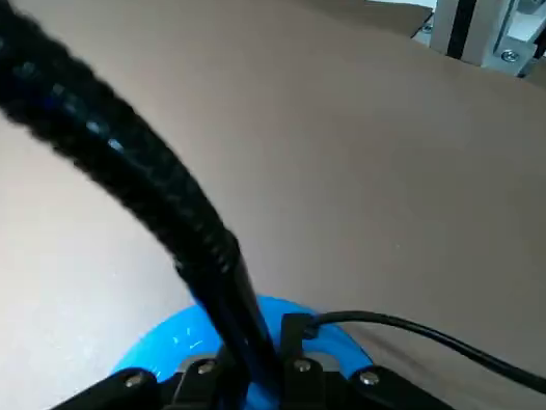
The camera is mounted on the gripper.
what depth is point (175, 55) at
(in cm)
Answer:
About 32.2 cm.
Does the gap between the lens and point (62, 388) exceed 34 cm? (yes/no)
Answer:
No.
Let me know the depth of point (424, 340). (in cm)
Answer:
About 18.1 cm.
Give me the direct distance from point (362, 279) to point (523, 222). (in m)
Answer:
About 0.089 m.
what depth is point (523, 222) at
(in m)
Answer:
About 0.201 m.
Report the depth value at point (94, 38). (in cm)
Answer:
About 35.3 cm.
